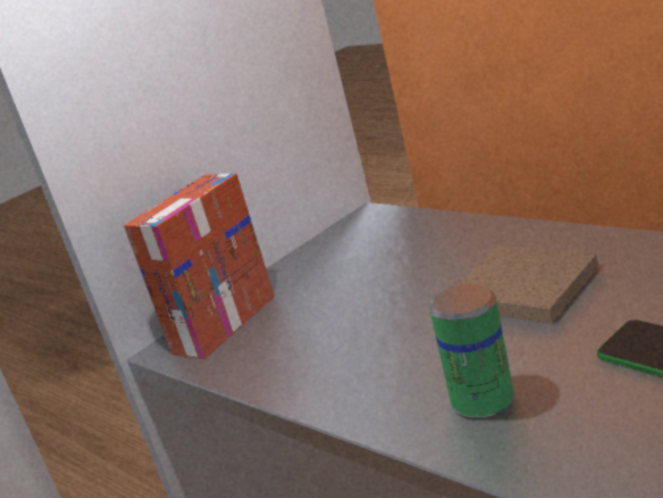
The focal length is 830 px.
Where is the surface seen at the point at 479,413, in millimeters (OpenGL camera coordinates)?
(148, -164, -821)

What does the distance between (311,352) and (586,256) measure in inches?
14.43

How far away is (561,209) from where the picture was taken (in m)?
1.369

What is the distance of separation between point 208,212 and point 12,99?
0.269 meters

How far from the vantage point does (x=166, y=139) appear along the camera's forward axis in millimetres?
1138

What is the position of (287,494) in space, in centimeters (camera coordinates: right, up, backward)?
(-7.3, -41.0, -138.9)

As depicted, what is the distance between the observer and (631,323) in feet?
2.938

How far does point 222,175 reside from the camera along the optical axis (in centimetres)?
112.7

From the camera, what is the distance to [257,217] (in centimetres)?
127.2

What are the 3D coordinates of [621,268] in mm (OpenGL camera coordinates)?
(363, -24, -1025)

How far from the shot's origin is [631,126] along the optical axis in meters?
1.216

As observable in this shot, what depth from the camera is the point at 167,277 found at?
1.040m

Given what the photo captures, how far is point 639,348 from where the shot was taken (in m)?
0.851

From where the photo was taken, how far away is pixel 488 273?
1055 mm
